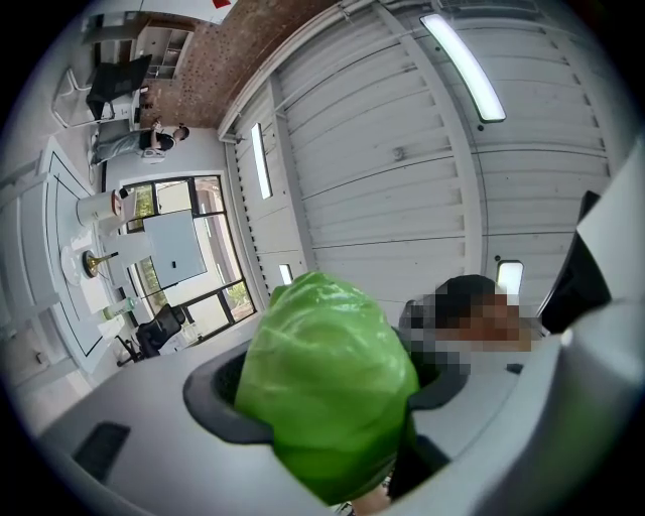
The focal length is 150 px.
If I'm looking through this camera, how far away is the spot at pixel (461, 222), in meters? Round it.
Approximately 1.09 meters.

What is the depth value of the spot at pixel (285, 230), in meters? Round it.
Approximately 2.55 meters.

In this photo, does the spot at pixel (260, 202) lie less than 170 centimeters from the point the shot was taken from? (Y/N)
N.

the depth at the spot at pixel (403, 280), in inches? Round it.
Approximately 63 inches.

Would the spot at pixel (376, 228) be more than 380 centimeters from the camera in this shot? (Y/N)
N.

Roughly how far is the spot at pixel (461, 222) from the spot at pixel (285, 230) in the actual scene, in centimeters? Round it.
Approximately 241 centimeters.

